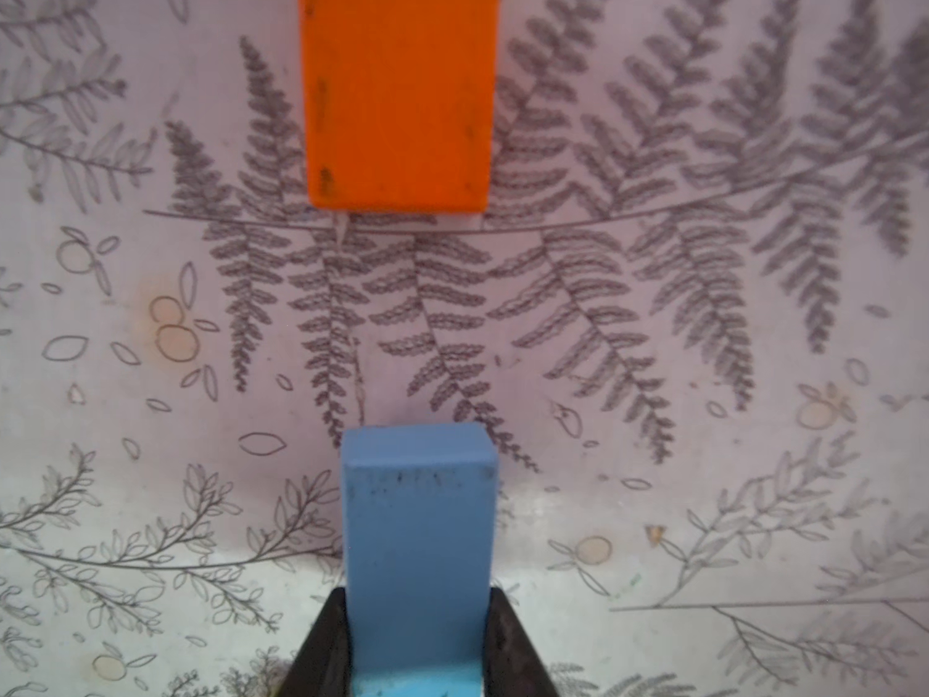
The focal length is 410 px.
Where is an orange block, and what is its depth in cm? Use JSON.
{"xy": [396, 42], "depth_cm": 5.9}
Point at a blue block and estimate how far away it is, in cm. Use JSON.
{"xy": [417, 474], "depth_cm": 7.2}
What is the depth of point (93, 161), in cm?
7.6
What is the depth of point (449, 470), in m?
0.07
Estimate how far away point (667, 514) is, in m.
0.10
